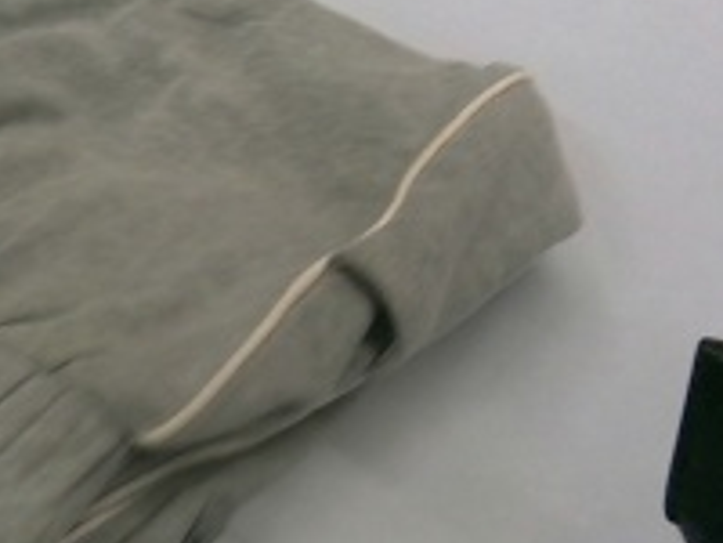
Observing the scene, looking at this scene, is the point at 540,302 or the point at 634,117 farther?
the point at 634,117

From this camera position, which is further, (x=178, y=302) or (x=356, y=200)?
(x=356, y=200)

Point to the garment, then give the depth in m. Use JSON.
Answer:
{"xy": [164, 247], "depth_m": 0.195}

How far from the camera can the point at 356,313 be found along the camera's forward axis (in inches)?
6.64

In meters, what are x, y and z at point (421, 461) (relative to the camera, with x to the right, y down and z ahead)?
(0.014, 0.048, 0.202)

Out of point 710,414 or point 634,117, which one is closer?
point 710,414

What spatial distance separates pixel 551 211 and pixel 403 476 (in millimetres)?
73

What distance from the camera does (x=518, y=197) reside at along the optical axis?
0.641 feet

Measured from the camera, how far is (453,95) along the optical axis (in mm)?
224

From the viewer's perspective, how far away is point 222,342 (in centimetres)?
16.7

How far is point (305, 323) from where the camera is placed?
0.165 metres

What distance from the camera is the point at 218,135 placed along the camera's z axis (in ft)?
0.774

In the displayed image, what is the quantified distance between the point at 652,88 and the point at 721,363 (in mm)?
200

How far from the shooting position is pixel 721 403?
0.304 ft

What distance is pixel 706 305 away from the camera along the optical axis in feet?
0.756

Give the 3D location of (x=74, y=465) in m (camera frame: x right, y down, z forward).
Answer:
(-0.057, 0.039, 0.149)

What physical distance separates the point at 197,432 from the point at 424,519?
68 millimetres

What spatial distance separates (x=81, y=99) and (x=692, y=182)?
184 millimetres
